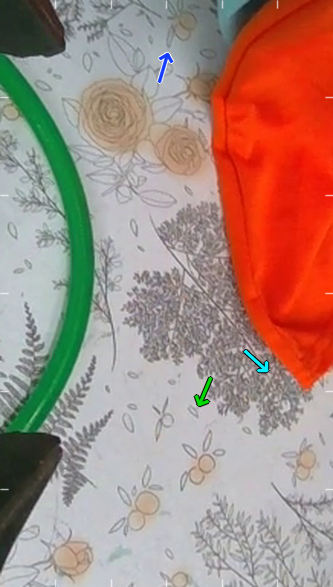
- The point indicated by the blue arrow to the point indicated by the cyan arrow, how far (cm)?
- 18.0 cm
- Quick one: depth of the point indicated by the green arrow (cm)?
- 34.7 cm
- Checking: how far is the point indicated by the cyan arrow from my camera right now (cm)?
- 36.3 cm
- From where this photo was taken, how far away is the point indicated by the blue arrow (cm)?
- 35.0 cm
